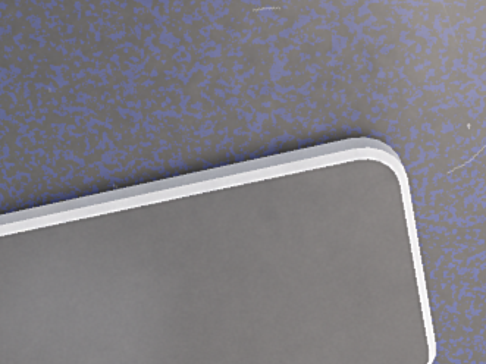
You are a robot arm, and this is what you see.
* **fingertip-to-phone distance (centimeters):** 6
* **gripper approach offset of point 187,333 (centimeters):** 3
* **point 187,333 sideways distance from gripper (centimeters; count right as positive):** -1
